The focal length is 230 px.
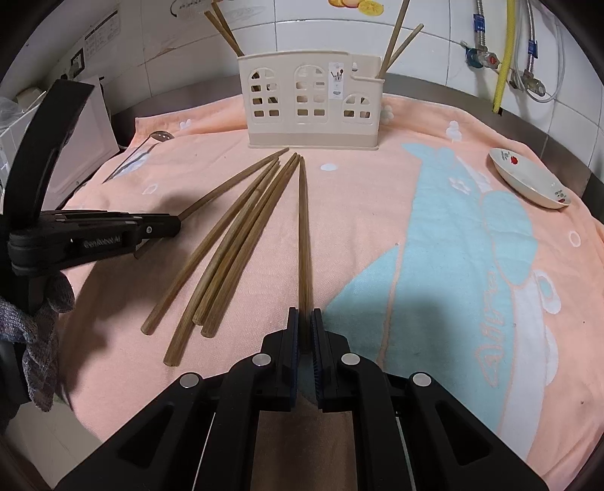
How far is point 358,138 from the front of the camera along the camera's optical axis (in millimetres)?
288

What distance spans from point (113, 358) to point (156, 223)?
0.109m

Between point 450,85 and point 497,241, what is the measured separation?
356mm

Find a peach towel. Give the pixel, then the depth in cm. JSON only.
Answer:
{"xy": [377, 189], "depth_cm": 22.6}

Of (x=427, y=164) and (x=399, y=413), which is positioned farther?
(x=427, y=164)

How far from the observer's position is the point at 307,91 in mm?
243

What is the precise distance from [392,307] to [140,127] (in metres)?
0.638

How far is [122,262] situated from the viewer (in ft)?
0.551

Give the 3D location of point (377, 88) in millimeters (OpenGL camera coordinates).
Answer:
(99, 219, -233)

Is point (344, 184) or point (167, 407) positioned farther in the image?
point (344, 184)

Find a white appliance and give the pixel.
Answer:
(87,136)

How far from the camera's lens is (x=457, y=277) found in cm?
14.6

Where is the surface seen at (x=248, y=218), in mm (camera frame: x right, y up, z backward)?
(-45, 33, -193)

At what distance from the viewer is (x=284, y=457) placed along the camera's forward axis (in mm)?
80

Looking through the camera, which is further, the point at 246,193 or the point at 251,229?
the point at 246,193

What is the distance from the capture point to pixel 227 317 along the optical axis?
0.440 ft

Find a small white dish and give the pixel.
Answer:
(528, 181)

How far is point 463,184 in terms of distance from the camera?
242 millimetres

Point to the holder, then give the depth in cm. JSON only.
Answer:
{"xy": [309, 106], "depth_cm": 25.9}

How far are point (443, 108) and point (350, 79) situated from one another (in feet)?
0.752

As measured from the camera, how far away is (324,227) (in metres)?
0.186
